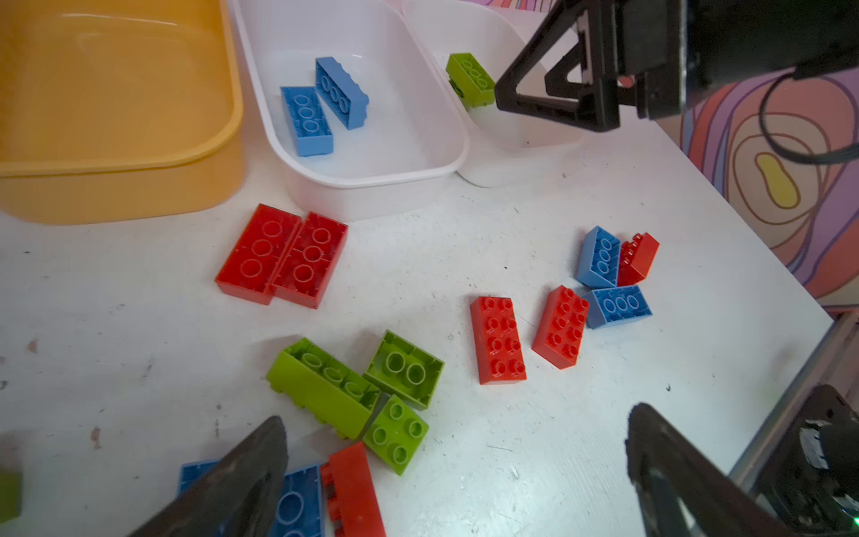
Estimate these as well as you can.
To end up at the red lego near (565,314), should the green brick near (326,388) be nudged left or right?

right

Reply with right or left: which side of the blue lego near (338,90) is the red lego near (565,314) on in the image?

right

Toward the red lego near (565,314): does the green brick near (326,388) go closer to the camera or farther from the camera?

farther

If the robot picked up the green brick near (326,388) and set it down at the blue lego near (338,90), would the object move farther from the camera or closer to the camera?

farther

To drag the green brick near (326,388) across to the blue lego near (338,90), does it go up or down in the image?

up

Moving the blue lego near (338,90) toward the red lego near (565,314): up or down, as seen in the picture?

down

